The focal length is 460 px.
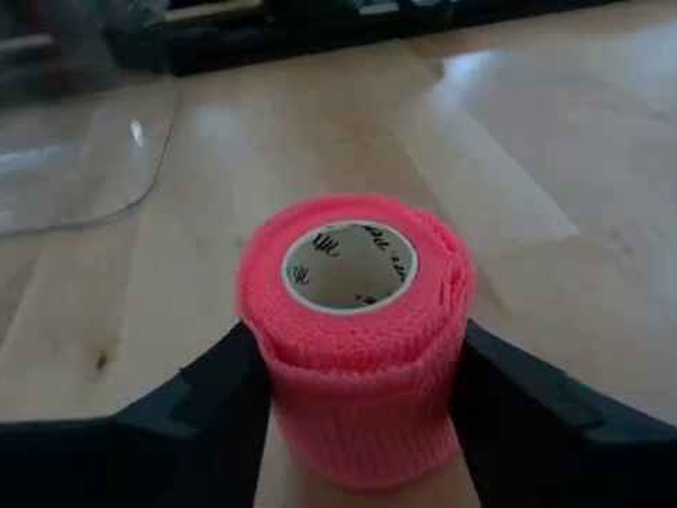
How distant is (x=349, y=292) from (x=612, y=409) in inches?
2.21

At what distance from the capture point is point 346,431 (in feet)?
0.299

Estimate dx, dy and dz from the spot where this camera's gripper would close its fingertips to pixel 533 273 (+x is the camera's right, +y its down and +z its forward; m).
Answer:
(0.065, -0.012, 0.057)

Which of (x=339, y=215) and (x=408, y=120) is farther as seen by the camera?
(x=408, y=120)

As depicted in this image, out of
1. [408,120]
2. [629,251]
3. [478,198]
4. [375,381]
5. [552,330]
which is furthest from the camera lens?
[408,120]

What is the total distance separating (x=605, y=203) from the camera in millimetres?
191

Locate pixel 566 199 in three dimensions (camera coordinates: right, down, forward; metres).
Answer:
(0.094, -0.022, 0.195)

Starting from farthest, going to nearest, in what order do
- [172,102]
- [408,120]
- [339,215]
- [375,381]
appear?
[172,102]
[408,120]
[339,215]
[375,381]

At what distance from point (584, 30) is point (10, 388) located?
0.383 m

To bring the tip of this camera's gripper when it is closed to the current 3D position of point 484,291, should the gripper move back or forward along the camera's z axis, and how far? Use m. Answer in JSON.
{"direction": "forward", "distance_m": 0.053}

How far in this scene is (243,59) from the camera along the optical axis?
1.082 ft

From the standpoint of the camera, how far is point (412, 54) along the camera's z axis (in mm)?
319

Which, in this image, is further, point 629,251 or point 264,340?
point 629,251

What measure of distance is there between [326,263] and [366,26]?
0.283m

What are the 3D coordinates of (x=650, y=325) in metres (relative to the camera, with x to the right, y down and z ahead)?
(0.097, 0.022, 0.147)

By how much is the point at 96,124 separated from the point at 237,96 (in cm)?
9.1

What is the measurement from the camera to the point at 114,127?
276 millimetres

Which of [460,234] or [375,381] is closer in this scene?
[375,381]

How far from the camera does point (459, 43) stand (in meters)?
0.326

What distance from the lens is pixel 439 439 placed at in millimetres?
105

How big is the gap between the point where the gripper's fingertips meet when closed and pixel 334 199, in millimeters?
33

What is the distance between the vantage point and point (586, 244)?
0.574 ft

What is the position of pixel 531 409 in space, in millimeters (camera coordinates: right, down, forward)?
(29, 23, 70)

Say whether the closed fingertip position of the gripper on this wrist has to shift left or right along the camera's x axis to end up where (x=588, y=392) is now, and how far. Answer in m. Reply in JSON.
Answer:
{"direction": "right", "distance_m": 0.033}

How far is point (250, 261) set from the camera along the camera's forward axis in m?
0.098

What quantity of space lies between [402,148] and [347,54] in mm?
136

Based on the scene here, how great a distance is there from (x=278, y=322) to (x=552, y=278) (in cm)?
11.7
